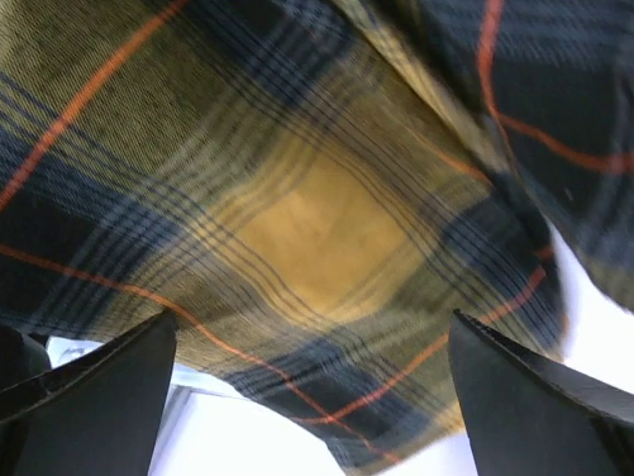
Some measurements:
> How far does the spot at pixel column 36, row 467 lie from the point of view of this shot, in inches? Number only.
2.9
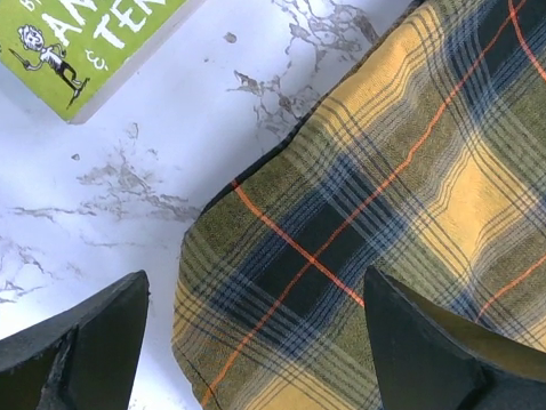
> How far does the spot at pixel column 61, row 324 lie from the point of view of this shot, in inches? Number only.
3.7
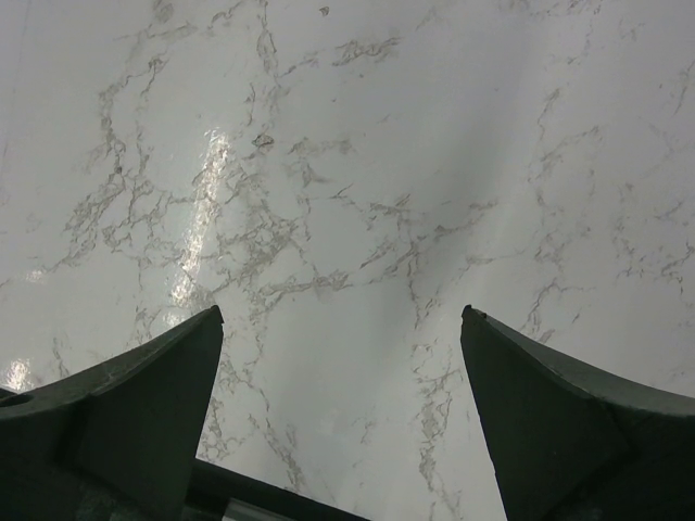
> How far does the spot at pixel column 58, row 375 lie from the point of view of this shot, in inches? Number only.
11.9
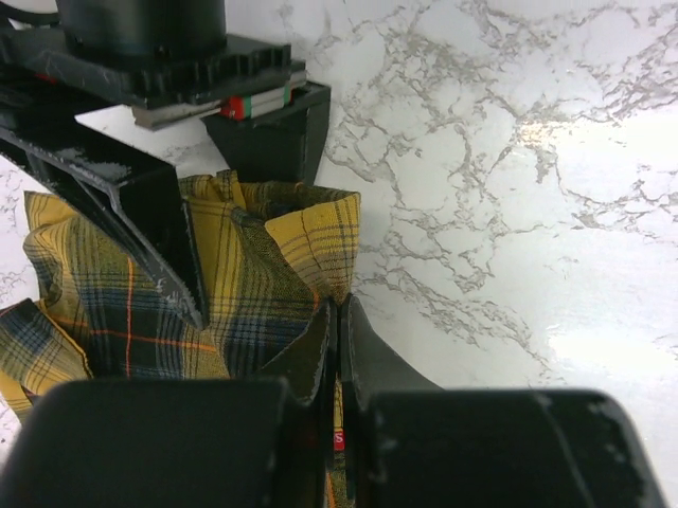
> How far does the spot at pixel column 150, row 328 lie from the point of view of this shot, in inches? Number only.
9.6
